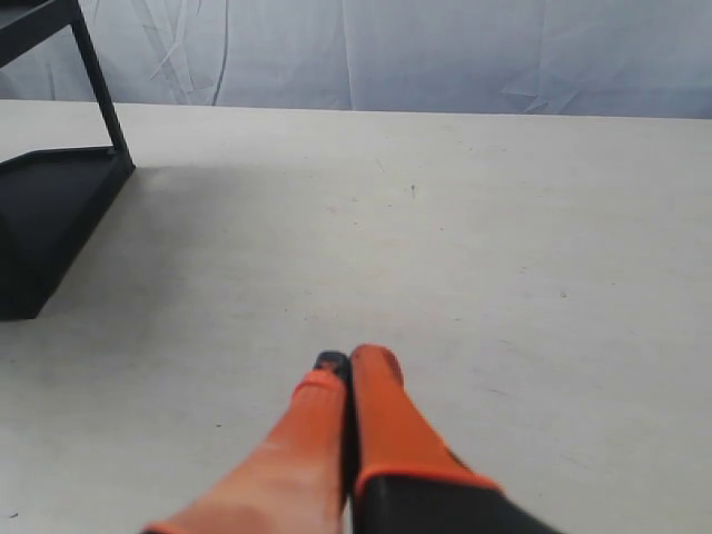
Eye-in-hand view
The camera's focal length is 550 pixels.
1. Give the pixel coordinates of the rack.
column 45, row 213
2. Estimate depth: the point at column 466, row 388. In centimetres, please.
32.7 centimetres
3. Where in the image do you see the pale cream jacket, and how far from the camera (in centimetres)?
No pale cream jacket in this image
